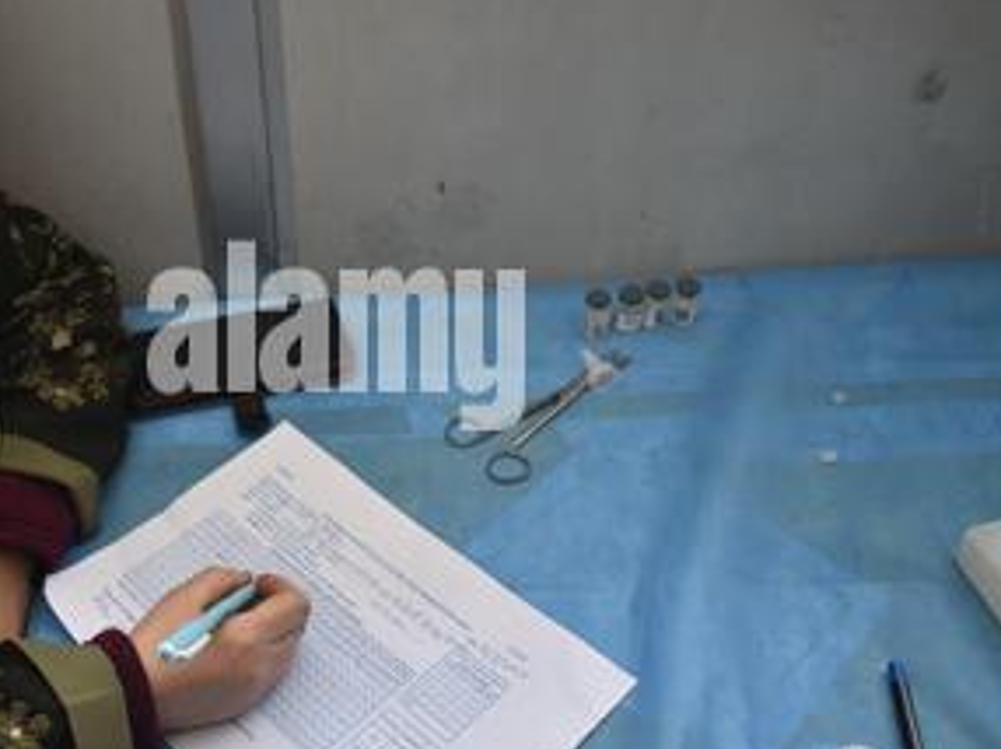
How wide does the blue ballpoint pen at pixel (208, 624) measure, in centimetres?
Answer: 1.1 cm
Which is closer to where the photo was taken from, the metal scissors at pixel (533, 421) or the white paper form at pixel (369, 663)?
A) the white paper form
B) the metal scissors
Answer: A
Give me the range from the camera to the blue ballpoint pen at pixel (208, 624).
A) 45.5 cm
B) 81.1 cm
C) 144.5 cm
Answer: B
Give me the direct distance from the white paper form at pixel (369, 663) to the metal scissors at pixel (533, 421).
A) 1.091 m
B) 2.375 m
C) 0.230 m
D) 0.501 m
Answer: C
